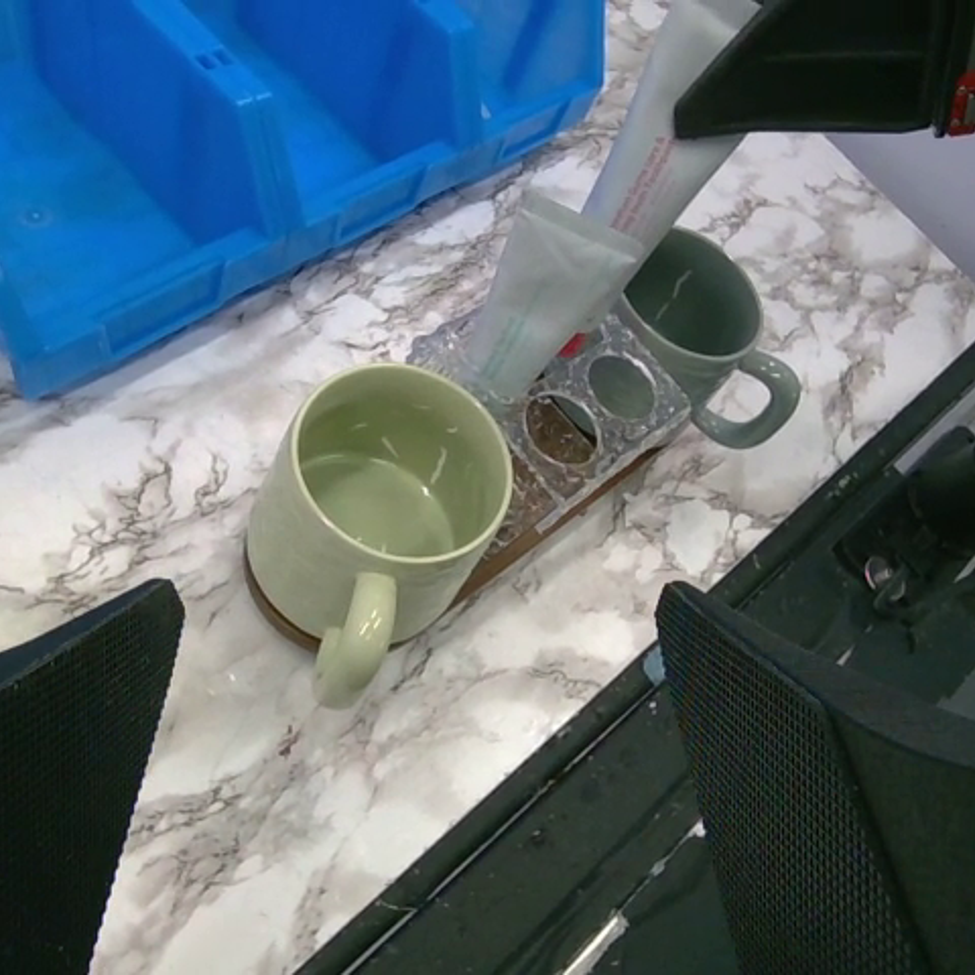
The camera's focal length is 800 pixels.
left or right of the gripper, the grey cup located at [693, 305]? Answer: Right.
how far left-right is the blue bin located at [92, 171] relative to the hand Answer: Left: 20.6 cm.
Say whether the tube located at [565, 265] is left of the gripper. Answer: No.
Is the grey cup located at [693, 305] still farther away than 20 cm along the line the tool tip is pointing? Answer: Yes.
